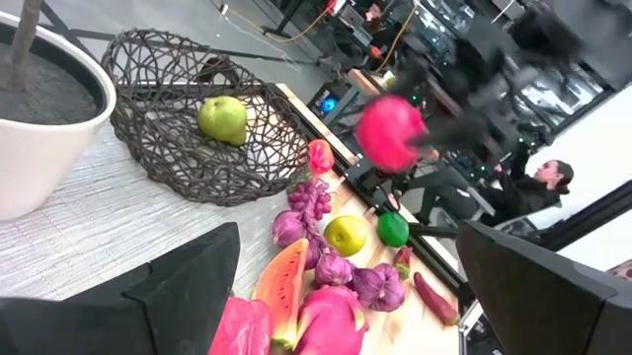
Operator: How far must the end effector move forward until its tips are level with the plant pot @ [40, 148]? Measure in mm.
Robot: 125
Operator: How far forward along the gripper's axis does the wedge-shaped watermelon slice @ [279, 285] sit relative to the gripper's fingertips? Measure in mm.
Robot: 217
Operator: Tell me which way, left or right, the TCP should go for the wedge-shaped watermelon slice @ [279, 285].
Robot: left
